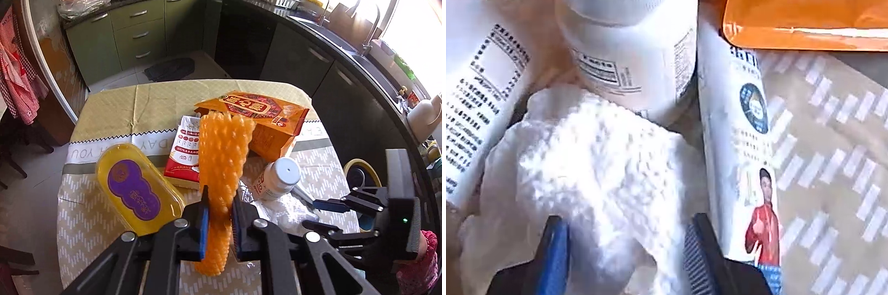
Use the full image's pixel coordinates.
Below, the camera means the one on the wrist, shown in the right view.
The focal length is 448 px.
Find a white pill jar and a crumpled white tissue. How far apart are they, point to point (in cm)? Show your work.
White pill jar: at (625, 7), depth ≈ 12.1 cm
Crumpled white tissue: at (596, 181), depth ≈ 14.0 cm
Difference in the image plane ≈ 5.1 cm
Depth difference = 14.0 - 12.1 = 1.9 cm
Total distance = √(difference in the image plane² + depth difference²) = √(5.1² + 1.9²) = 5.4 cm
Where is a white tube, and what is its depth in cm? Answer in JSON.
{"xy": [741, 138], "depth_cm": 15.0}
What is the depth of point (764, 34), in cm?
16.8
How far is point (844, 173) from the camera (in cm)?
16.1
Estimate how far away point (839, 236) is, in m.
0.151
